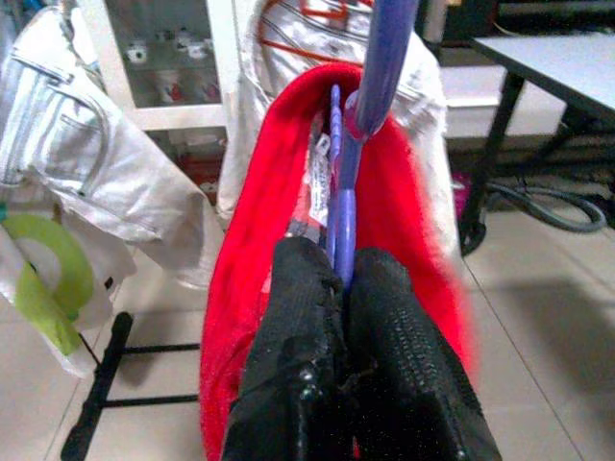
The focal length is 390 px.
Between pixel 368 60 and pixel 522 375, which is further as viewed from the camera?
pixel 522 375

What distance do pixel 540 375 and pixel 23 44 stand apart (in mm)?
1085

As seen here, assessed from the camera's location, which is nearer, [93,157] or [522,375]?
[93,157]

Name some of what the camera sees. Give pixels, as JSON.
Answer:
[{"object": "purple hanger", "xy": [348, 173]}]

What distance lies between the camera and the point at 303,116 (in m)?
0.17

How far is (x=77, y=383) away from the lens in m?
0.91

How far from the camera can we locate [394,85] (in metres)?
0.07

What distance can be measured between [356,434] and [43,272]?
0.68 meters

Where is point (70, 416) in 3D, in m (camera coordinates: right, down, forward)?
(-0.514, 0.420, 0.850)

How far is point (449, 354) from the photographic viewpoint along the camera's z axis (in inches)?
2.36

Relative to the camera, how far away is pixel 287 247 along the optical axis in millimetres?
86

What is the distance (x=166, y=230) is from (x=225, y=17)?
2.040 feet

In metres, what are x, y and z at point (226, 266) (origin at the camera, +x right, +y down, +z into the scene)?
(-0.030, 0.016, 0.148)

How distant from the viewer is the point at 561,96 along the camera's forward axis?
0.48 m

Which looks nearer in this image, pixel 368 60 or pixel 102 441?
pixel 368 60

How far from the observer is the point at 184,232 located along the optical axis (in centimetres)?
54.6

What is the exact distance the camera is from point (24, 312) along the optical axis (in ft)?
1.86

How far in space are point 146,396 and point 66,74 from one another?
0.73 metres
